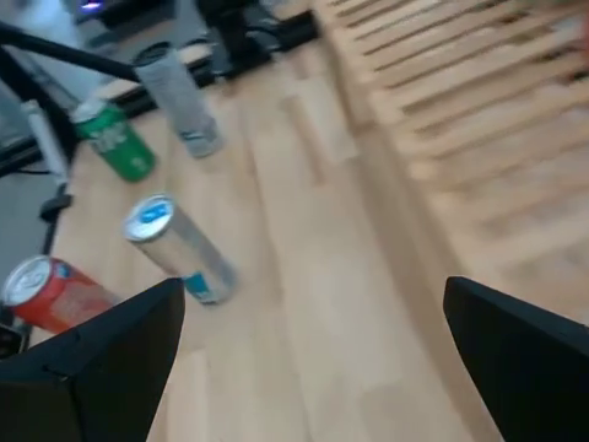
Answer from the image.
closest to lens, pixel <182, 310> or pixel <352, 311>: Pixel <182, 310>.
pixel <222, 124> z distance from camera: 63.4 cm.
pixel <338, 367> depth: 35.7 cm.
